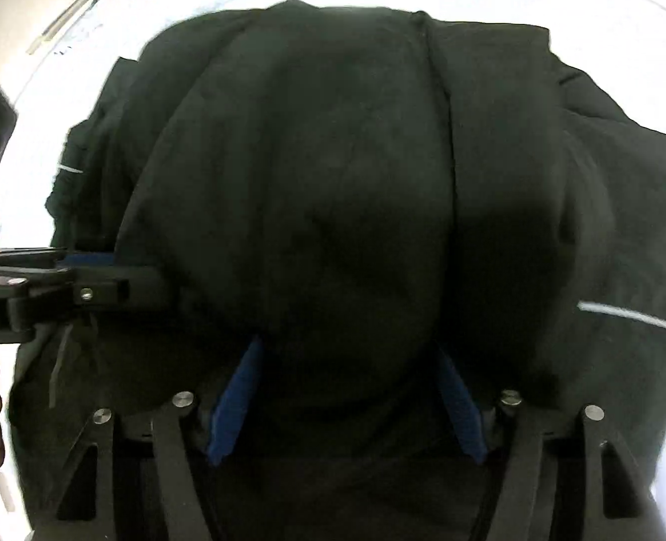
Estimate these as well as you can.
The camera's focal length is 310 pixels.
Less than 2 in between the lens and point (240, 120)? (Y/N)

N

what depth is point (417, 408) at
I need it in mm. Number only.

109

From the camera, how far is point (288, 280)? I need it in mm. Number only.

104

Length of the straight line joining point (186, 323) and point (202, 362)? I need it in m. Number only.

0.017

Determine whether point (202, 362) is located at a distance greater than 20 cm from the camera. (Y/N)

N

